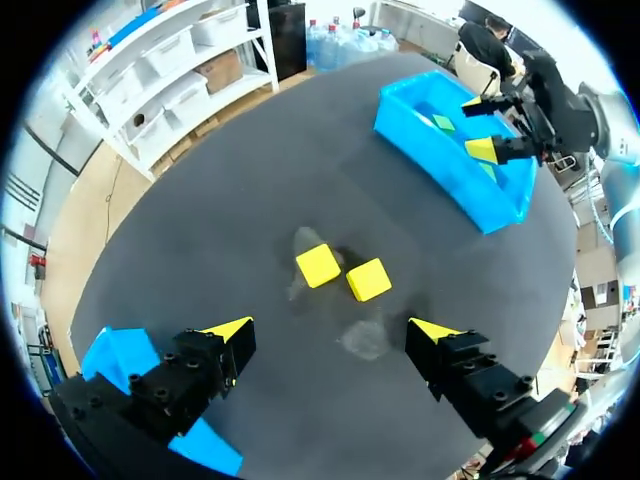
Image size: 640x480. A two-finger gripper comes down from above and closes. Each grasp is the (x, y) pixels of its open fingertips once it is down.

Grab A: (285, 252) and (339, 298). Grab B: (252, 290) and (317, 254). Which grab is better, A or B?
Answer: A

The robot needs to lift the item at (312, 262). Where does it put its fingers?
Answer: [[294, 281], [342, 256]]

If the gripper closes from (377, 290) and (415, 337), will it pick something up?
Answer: No

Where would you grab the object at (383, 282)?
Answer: [[341, 293], [387, 270]]

